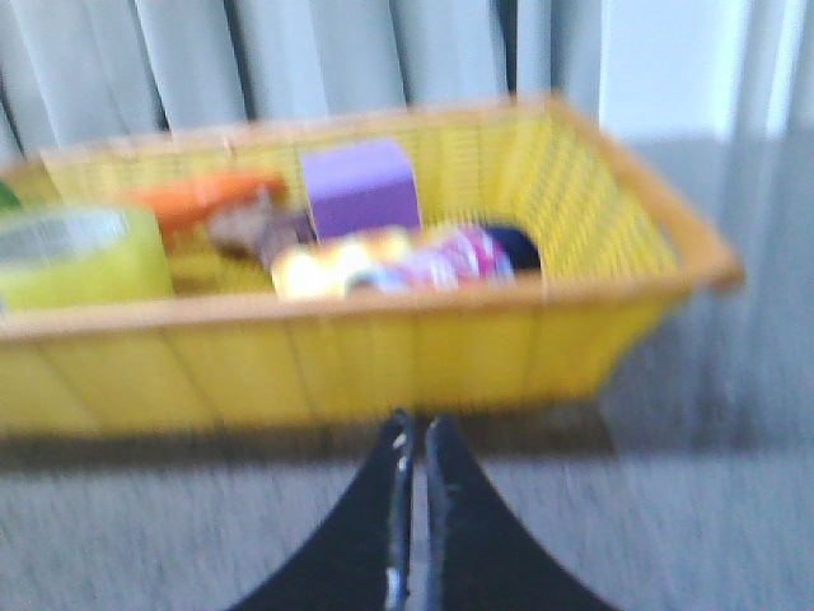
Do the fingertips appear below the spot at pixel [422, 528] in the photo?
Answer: no
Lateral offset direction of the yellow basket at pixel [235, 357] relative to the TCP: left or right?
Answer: left
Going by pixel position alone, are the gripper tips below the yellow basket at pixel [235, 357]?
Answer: yes
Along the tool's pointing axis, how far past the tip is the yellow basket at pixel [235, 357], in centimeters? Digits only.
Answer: 10
